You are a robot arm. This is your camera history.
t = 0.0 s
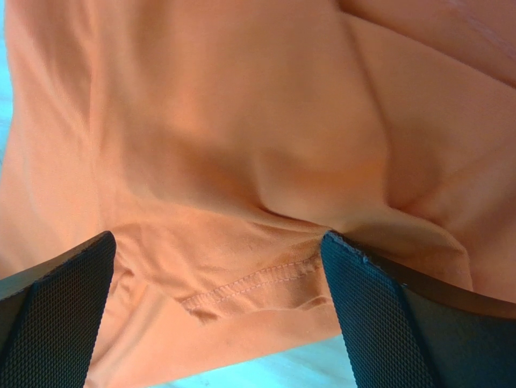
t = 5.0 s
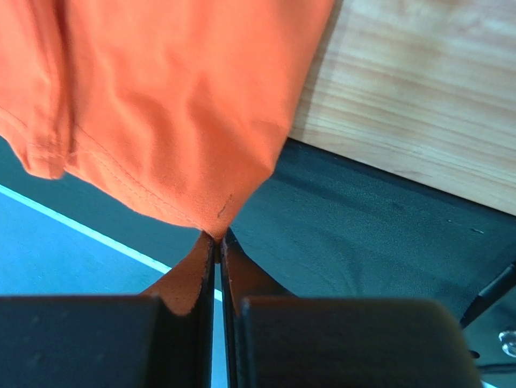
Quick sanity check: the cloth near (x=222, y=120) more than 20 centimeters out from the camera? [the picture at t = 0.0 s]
nope
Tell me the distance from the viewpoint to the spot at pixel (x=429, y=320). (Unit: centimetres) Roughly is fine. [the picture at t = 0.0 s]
8
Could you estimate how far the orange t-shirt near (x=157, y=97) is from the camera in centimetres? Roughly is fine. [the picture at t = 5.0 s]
14
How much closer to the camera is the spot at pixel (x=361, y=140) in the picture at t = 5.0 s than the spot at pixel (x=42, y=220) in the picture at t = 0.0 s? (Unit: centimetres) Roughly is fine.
11
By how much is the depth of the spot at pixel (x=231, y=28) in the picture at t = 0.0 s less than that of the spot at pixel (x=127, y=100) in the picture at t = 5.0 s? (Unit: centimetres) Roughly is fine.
3
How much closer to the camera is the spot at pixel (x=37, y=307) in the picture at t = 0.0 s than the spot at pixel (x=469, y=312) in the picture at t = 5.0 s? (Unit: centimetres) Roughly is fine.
8
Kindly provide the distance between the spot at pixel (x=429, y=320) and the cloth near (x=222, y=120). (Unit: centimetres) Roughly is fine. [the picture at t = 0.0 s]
10
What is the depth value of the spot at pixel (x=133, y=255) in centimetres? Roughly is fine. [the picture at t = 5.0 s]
23
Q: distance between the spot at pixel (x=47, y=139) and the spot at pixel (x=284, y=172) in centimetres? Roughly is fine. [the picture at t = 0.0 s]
14
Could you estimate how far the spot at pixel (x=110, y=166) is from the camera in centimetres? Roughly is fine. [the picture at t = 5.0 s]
16
